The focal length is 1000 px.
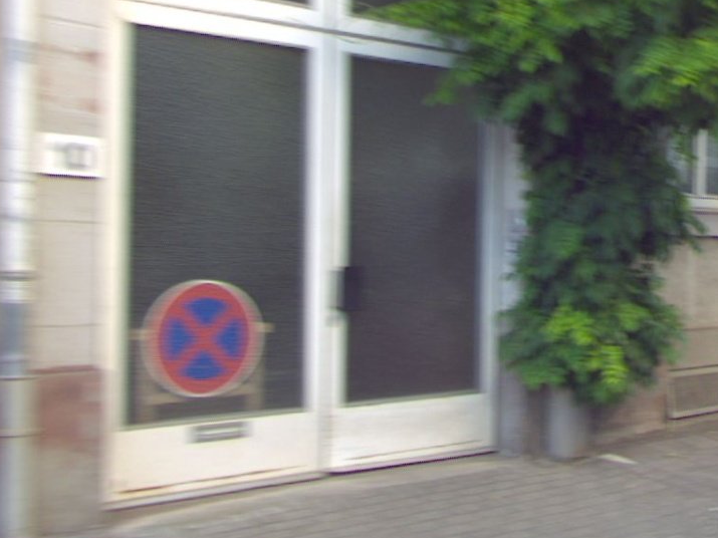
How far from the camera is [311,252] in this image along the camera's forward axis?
581 centimetres

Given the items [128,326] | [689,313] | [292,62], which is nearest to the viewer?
[128,326]

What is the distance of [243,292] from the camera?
5.57 metres

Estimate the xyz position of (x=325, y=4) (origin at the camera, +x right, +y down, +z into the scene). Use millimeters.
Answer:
(-172, -1459, 5809)

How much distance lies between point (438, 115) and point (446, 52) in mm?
381

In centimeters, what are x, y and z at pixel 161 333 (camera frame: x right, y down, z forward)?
(-95, 31, 521)

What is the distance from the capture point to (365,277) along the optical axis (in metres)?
5.88

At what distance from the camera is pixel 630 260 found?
6.35m

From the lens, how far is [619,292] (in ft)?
20.0

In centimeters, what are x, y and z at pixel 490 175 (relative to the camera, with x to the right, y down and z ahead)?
(86, -59, 646)

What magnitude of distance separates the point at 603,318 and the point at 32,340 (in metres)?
3.20

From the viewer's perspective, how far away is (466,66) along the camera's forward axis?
19.2ft

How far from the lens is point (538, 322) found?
6214 millimetres

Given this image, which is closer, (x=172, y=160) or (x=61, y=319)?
(x=61, y=319)

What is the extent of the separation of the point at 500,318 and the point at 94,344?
8.29 ft

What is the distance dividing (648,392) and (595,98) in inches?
91.2

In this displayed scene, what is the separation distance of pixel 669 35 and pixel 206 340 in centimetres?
282

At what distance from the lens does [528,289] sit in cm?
621

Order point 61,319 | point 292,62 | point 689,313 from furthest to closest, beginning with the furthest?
point 689,313 > point 292,62 > point 61,319

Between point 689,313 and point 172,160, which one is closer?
point 689,313

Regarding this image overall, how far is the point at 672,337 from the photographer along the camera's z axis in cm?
673

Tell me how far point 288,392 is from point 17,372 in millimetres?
1528
